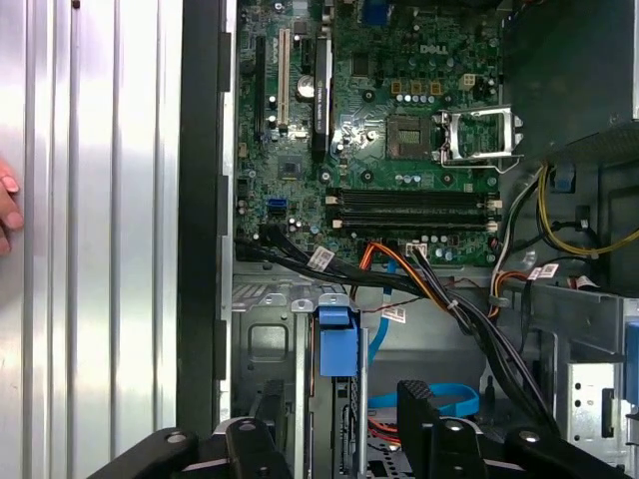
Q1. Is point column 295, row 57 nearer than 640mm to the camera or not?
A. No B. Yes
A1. B. Yes

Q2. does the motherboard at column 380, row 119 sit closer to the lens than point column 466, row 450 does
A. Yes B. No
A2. B. No

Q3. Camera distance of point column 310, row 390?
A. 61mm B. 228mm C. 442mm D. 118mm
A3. B. 228mm

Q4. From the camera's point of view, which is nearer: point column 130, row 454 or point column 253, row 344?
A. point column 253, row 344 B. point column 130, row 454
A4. B. point column 130, row 454

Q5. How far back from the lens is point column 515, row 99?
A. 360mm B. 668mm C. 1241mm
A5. A. 360mm

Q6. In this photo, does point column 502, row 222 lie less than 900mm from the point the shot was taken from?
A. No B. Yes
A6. B. Yes

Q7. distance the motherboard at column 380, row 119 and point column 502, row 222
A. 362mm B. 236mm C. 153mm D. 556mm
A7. C. 153mm

